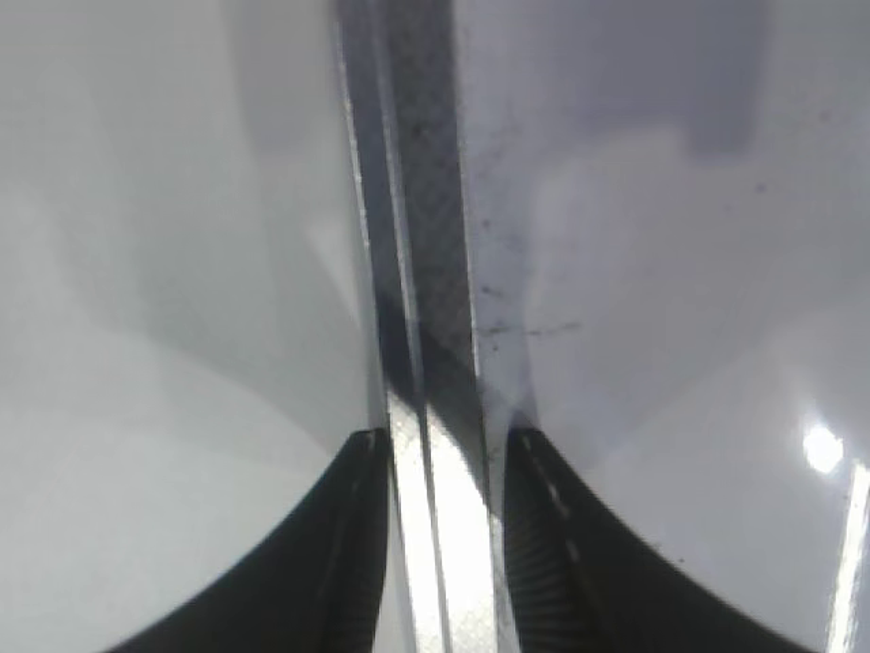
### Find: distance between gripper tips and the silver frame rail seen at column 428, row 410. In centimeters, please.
1.3 centimeters

